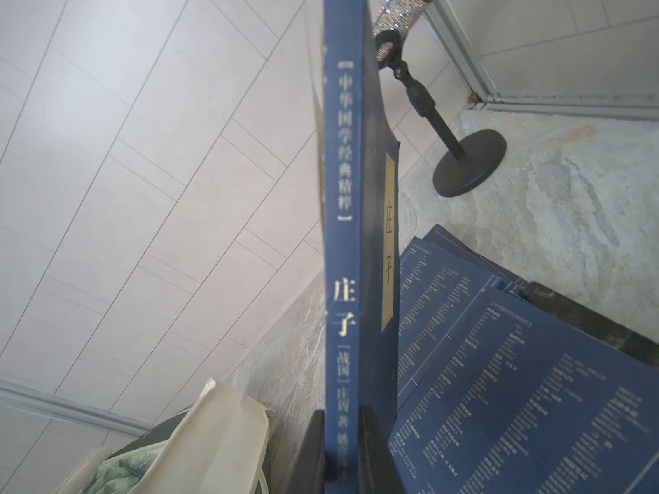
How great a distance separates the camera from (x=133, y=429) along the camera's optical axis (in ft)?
2.559

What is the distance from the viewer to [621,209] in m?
0.238

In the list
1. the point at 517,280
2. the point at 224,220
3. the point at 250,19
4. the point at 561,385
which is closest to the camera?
the point at 561,385

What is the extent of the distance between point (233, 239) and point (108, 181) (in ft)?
0.786

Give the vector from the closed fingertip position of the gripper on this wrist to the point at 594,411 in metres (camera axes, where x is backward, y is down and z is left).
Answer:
(-0.049, 0.031, -0.142)

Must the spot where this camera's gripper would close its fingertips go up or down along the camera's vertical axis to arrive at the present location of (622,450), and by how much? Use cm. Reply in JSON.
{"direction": "down", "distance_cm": 4.2}

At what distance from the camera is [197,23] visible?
0.482 meters

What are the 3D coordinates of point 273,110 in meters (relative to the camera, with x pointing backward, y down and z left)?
(-0.550, -0.243, 0.106)

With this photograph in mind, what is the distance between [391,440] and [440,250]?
0.611 ft

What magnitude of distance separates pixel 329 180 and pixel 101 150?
635mm

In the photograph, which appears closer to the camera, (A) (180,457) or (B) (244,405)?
(A) (180,457)

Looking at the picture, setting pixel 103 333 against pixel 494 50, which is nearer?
pixel 494 50

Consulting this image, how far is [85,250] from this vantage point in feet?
1.943

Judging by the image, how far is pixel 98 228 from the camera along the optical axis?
581 millimetres

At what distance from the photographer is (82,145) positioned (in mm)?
521

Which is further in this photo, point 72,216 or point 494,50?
point 72,216

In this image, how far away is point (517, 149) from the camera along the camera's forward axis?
1.234 feet

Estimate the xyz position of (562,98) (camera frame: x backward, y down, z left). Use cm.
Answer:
(-36.5, -18.8, -31.8)

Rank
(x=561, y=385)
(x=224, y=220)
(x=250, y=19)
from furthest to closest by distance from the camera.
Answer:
1. (x=224, y=220)
2. (x=250, y=19)
3. (x=561, y=385)

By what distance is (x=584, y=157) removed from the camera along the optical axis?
0.960 ft

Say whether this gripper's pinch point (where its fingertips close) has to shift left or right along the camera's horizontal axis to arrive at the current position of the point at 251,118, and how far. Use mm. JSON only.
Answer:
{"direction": "left", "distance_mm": 153}

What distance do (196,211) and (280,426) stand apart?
421 mm

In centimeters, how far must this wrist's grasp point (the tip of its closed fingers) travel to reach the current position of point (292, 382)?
44.5

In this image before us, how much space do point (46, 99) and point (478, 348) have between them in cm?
71.2

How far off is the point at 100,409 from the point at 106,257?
41.9 centimetres

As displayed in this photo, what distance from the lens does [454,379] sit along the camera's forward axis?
217 mm

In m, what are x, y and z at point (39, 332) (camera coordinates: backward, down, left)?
(-0.640, 0.177, 0.638)
